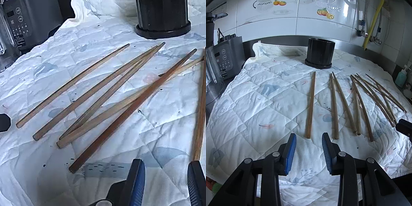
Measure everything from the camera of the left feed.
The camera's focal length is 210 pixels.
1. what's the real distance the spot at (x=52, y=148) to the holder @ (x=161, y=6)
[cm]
30.0 centimetres
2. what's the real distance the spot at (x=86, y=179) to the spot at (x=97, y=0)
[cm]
55.6 centimetres
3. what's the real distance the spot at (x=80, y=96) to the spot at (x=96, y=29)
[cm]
30.8 centimetres
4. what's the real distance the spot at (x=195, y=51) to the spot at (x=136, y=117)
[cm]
16.7 centimetres
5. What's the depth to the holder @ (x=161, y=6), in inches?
13.5 inches
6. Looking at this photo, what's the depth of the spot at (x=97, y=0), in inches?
23.1 inches
